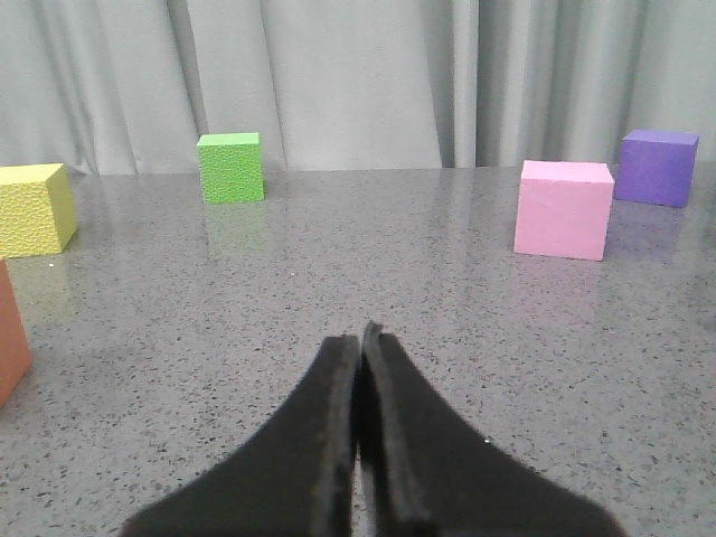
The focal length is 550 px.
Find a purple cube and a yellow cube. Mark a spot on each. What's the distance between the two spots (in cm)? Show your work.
Purple cube: pixel (657, 161), depth ≈ 51.8 cm
Yellow cube: pixel (38, 220), depth ≈ 43.2 cm
Offset across the image ≈ 53.3 cm
Depth offset = 51.8 − 43.2 = 8.6 cm
Total distance = √(offset across the image² + depth offset²) = √(53.3² + 8.6²) = 54.0 cm
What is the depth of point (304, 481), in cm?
6.4
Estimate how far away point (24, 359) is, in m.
0.287
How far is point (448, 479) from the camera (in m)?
0.065
